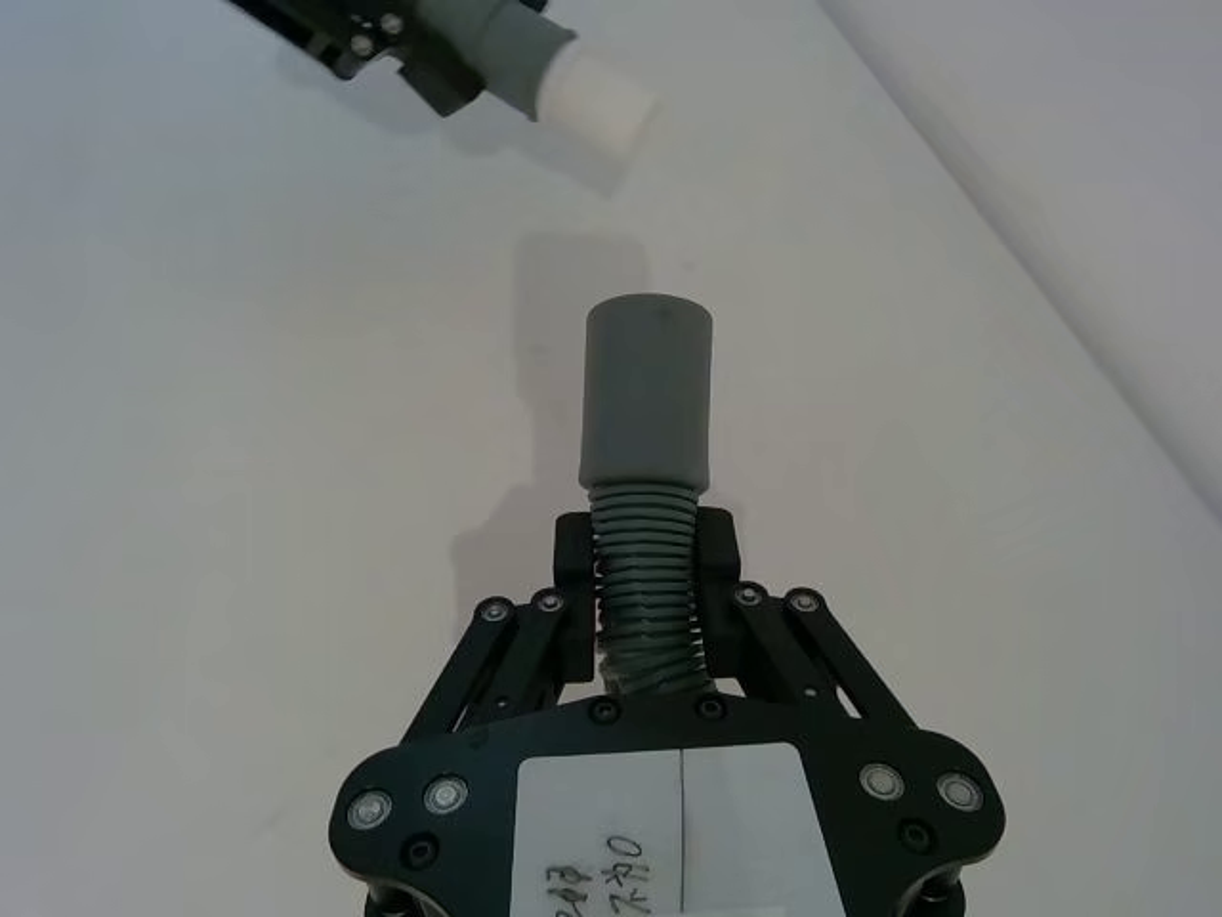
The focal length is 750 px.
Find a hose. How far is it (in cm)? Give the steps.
Pixel: (650, 402)
Endpoints: (588, 494), (697, 495)
Size in pixels = √((697 - 588)² + (495 - 494)²) = 109 px
Actual size ≈ 2.4 cm
Distance from the camera = focal length × actual size / size in pixels = 750 × 2.4 / 109 = 16.5 cm
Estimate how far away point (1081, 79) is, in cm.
31.6
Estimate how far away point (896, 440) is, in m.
0.284
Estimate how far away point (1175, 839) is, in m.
0.255
